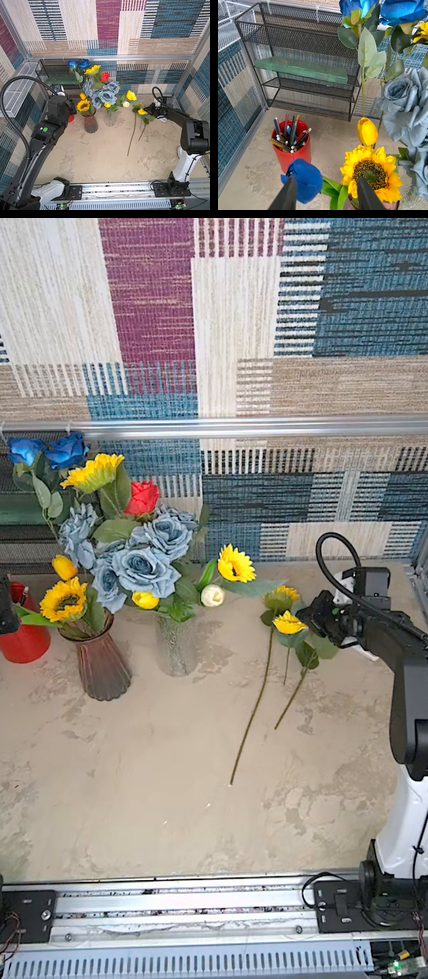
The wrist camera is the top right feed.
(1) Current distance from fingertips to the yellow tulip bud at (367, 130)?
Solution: about 0.144 m
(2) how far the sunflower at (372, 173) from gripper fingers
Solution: about 0.147 m
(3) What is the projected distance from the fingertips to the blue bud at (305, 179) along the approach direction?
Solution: about 0.023 m
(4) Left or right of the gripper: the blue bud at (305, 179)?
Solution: left
